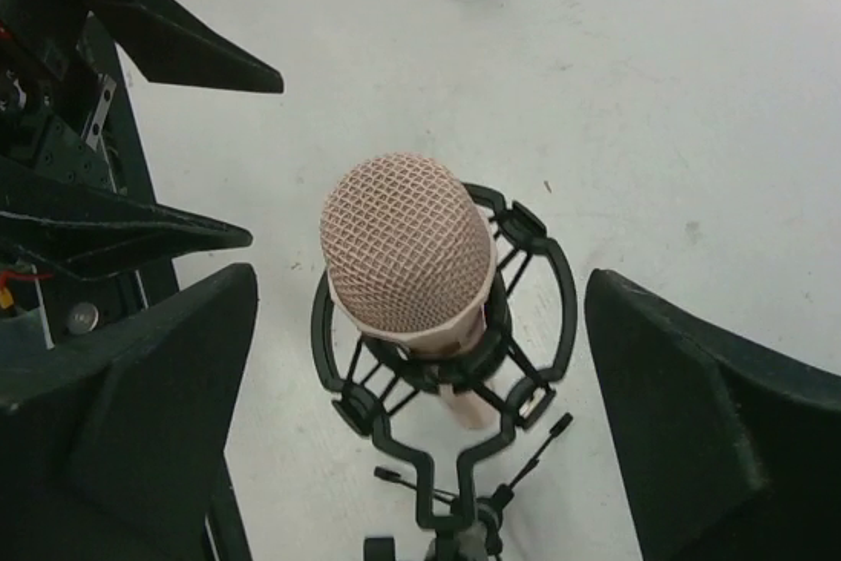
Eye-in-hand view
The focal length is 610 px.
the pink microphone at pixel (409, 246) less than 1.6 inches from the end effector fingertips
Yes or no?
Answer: Yes
